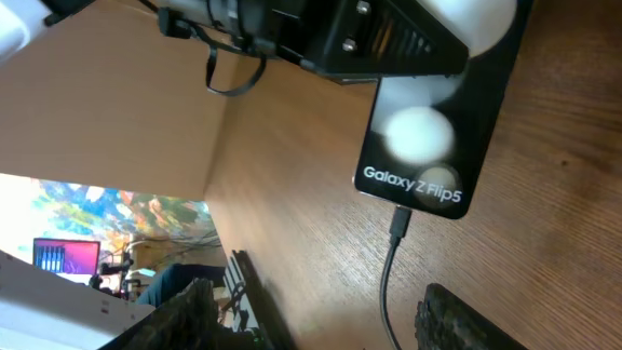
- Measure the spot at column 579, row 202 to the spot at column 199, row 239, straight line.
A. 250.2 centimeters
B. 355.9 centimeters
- A
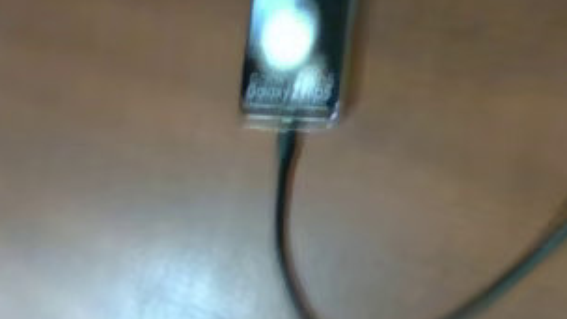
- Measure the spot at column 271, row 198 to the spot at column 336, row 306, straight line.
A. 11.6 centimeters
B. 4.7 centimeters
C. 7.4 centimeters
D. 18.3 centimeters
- C
